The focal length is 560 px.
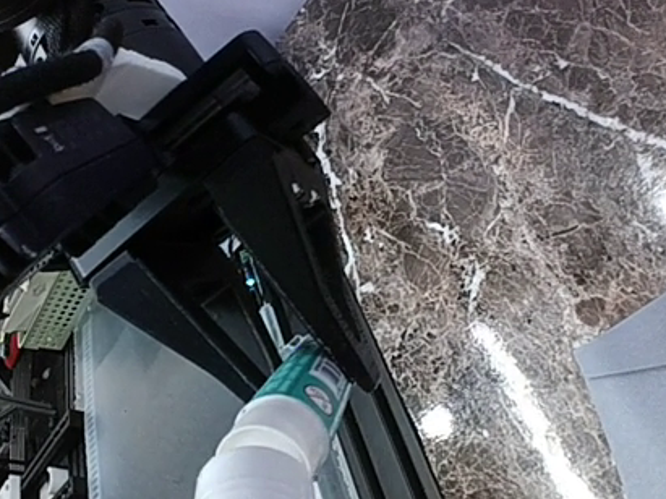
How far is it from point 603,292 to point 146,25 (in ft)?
0.810

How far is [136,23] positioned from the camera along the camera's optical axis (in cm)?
16.6

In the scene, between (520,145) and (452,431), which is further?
(520,145)

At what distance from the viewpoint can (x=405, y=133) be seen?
418mm

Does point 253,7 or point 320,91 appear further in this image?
point 253,7

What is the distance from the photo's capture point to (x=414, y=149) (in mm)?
407

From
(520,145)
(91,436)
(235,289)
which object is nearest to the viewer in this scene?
(235,289)

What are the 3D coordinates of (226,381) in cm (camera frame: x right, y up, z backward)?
(-3.2, -4.0, -16.4)

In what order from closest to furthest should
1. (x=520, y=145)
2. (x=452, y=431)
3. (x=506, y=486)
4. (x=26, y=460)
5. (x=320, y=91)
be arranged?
(x=506, y=486)
(x=452, y=431)
(x=520, y=145)
(x=320, y=91)
(x=26, y=460)

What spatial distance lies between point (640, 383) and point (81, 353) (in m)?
0.793

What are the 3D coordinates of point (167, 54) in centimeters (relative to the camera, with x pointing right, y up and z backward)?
(-5.2, 6.4, -16.8)

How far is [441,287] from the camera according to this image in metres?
0.350

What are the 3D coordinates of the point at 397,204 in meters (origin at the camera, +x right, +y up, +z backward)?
(0.047, 0.032, -0.403)

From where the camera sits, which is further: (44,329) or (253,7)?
(44,329)

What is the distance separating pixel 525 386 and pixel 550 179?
0.120 m

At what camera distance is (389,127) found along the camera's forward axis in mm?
435

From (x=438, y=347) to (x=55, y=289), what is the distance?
665mm

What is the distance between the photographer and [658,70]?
27.3 centimetres

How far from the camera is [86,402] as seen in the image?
2.394ft

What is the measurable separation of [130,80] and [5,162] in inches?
2.16

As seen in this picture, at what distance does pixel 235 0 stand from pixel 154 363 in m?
0.441

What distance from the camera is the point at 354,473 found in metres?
0.351

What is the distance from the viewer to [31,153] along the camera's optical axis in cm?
7.7
